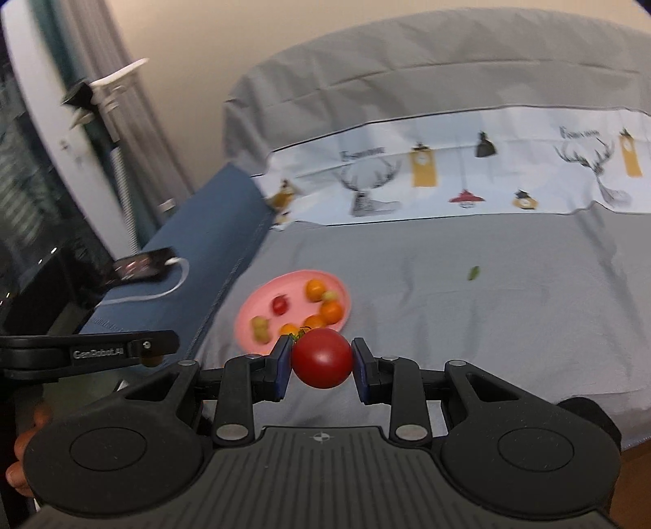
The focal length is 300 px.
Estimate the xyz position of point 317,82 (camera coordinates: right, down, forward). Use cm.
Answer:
(-1.5, -49.3, 68.1)

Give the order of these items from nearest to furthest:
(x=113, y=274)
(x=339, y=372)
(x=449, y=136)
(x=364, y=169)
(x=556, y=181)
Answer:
(x=339, y=372)
(x=113, y=274)
(x=556, y=181)
(x=449, y=136)
(x=364, y=169)

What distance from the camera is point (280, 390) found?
10.0 centimetres

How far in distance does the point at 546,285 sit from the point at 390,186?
459 mm

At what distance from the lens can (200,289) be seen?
0.529 meters

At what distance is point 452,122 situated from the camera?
64.3cm

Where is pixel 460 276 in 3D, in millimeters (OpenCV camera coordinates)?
(230, 6, 476)

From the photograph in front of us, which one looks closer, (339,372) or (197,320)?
(339,372)

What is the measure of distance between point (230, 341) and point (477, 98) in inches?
30.62

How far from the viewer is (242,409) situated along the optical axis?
0.219 feet

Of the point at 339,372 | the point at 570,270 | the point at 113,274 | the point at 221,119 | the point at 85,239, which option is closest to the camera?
the point at 339,372

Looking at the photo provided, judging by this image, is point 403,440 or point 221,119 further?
point 221,119

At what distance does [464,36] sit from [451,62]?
0.295 feet

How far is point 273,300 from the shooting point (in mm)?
536

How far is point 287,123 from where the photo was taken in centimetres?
74.9

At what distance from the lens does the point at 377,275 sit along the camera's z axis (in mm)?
544

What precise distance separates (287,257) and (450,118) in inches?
20.68

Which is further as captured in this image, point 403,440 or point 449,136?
point 449,136

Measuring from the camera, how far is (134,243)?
2.803 feet

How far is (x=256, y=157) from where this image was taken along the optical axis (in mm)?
786

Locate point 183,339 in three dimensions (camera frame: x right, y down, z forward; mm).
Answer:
(-236, 113, 468)

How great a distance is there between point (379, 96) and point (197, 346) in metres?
0.695

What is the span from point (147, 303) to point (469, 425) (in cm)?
49.6
